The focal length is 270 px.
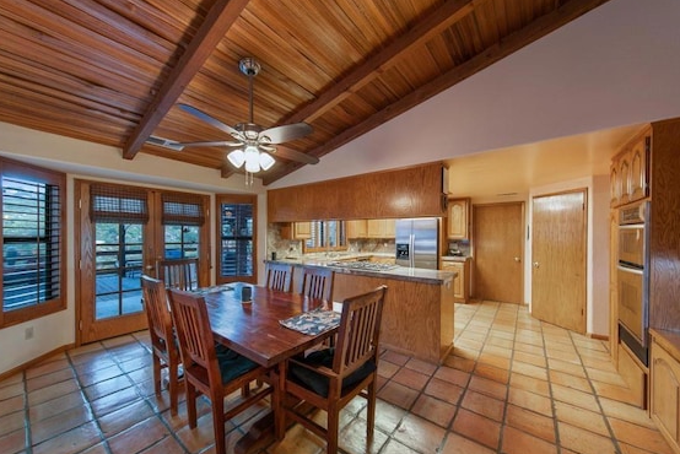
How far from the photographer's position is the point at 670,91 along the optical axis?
6.24 feet

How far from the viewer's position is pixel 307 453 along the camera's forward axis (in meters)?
1.58

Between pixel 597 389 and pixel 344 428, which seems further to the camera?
pixel 597 389

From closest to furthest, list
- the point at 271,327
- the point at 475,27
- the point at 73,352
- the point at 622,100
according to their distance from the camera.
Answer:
the point at 271,327 → the point at 622,100 → the point at 475,27 → the point at 73,352

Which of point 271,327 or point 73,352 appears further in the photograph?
point 73,352

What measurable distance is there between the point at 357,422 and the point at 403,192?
2371mm

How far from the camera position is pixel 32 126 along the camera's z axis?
2.52m

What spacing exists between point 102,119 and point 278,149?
1812 mm

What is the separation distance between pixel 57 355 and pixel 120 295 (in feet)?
2.73

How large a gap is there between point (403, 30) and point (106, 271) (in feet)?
14.0

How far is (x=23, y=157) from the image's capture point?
2.52 metres

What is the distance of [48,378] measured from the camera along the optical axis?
7.74ft

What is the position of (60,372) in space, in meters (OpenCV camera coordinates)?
(-2.70, 1.41, 2.47)

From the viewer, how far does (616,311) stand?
2.51m

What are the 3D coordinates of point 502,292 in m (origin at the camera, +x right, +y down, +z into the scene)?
(3.13, 1.28, 5.13)

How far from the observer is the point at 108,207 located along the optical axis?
11.0 ft

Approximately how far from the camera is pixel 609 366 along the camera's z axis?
8.62ft

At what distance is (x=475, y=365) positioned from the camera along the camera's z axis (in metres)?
2.69

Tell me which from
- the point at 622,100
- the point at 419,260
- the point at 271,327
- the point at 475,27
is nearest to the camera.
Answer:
the point at 271,327

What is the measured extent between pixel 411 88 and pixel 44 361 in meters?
4.90

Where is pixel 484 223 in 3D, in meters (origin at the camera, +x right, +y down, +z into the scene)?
(2.87, -0.04, 5.37)

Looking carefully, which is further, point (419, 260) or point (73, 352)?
point (419, 260)

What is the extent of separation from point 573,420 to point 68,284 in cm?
509
